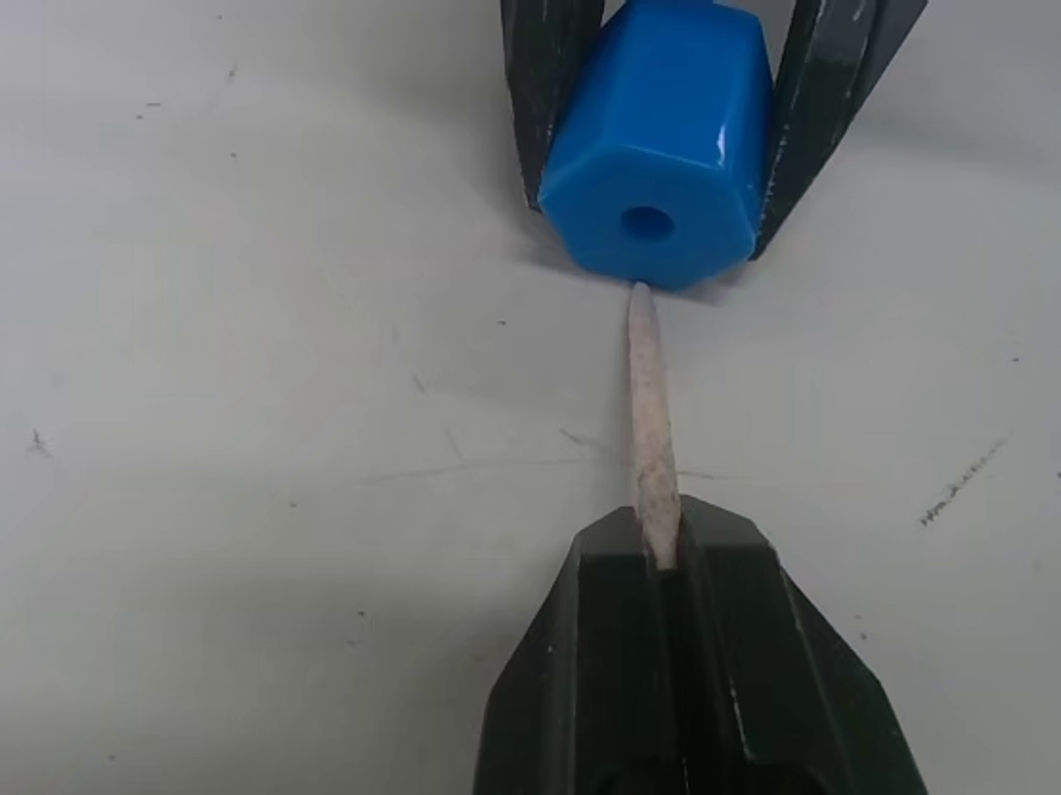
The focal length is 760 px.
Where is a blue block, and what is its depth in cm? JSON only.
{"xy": [650, 192], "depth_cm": 9.7}
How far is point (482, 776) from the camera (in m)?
0.06
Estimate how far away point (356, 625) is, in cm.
9.3
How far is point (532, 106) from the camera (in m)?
0.10
